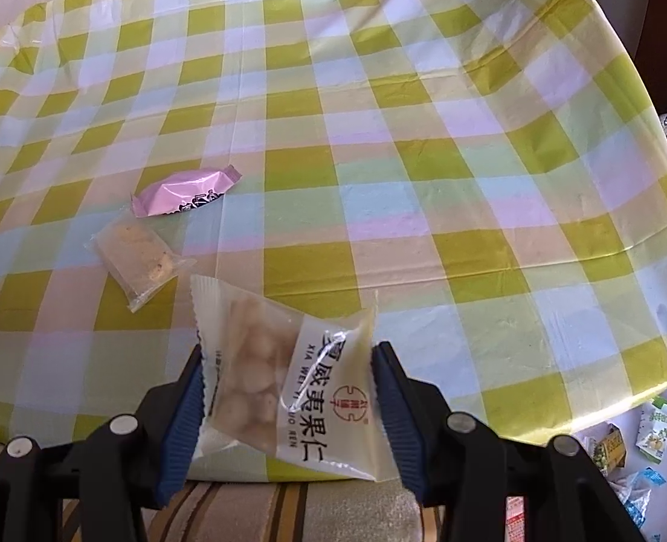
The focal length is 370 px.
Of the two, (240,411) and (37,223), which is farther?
(37,223)

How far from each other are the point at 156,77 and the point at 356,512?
0.51 metres

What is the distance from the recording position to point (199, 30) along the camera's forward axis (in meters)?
0.43

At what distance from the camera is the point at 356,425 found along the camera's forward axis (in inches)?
4.28

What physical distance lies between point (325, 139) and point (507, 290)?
19.9 cm

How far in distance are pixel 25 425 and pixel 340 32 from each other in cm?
53.1

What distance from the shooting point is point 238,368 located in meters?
0.11

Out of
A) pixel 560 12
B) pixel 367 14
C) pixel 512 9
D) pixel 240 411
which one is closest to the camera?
pixel 240 411

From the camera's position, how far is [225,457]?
0.16 metres

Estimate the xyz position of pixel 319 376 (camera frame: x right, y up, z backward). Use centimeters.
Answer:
(-0.4, -3.3, -11.3)

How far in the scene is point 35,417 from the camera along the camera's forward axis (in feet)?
0.53

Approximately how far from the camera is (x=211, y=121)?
1.123 ft

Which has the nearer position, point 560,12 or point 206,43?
point 560,12

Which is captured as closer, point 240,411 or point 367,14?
point 240,411

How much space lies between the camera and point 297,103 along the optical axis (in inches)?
14.02

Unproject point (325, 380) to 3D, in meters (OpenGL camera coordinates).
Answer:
(-0.002, -0.034, -0.113)

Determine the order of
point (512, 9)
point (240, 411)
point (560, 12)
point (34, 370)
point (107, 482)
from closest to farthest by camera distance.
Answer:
point (107, 482), point (240, 411), point (34, 370), point (560, 12), point (512, 9)

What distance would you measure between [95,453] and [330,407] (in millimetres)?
69

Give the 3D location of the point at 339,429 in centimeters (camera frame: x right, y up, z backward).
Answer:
(0.3, -4.9, -10.7)

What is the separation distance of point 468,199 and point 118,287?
0.26m

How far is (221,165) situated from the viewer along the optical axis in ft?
0.97

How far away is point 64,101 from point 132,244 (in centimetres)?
37.4

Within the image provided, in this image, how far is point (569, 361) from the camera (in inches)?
7.51
